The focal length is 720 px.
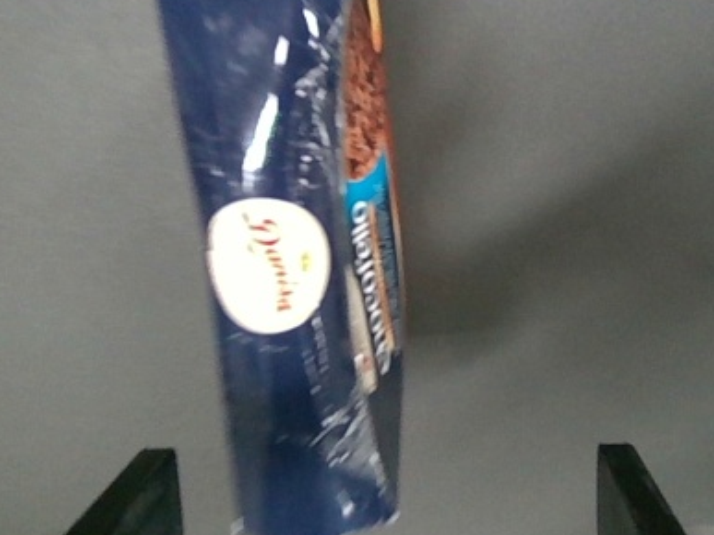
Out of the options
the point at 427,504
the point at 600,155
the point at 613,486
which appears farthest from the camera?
the point at 427,504

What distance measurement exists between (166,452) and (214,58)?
7.7cm

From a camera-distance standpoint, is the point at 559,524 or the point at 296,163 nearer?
the point at 296,163

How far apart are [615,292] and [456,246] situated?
0.064 metres

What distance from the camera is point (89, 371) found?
0.289m

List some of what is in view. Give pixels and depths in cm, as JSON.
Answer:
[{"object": "cookie box", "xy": [283, 301], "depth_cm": 14.2}]

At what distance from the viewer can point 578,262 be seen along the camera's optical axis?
0.866 ft

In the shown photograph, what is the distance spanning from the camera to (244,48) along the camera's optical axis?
0.417ft

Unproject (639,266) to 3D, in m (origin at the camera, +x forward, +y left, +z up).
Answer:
(0.262, -0.107, 0.000)

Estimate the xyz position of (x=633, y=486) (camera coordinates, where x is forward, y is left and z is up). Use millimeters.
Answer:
(124, -49, -39)

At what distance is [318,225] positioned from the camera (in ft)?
0.455

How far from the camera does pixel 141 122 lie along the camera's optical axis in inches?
10.09

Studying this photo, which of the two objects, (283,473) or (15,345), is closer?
(283,473)

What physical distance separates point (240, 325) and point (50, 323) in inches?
6.63

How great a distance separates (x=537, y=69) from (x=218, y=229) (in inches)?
5.86

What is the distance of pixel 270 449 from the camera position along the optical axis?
152 millimetres

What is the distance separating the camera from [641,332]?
0.270 m

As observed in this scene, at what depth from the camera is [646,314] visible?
268 millimetres
